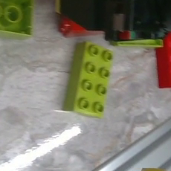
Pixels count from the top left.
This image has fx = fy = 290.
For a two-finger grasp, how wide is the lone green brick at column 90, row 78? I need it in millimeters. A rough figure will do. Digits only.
37
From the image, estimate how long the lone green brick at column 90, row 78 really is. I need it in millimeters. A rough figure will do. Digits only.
63
